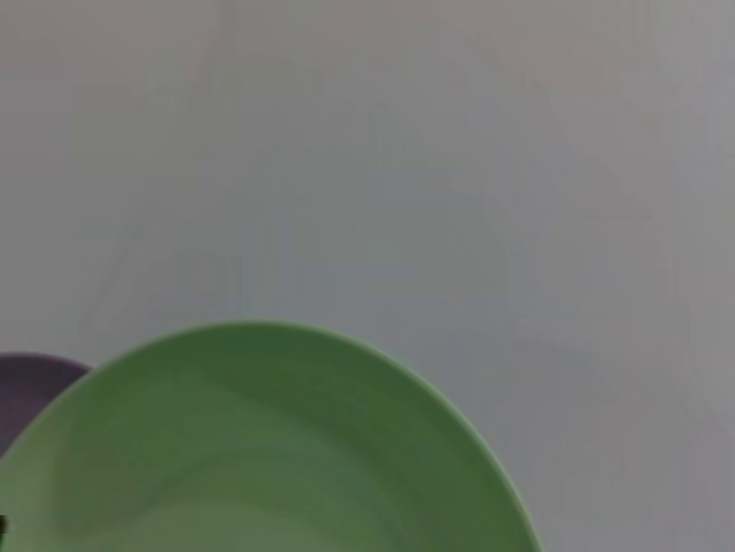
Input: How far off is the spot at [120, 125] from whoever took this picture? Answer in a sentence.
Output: The spot at [120, 125] sits about 0.568m away.
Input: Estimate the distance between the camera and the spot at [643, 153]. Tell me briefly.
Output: Around 0.515m.
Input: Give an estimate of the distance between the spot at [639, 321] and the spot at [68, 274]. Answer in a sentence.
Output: My estimate is 0.425m.
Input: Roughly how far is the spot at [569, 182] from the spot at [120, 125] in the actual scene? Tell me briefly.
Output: Approximately 0.358m.
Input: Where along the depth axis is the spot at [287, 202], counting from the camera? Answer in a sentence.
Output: The spot at [287, 202] sits about 0.541m away.
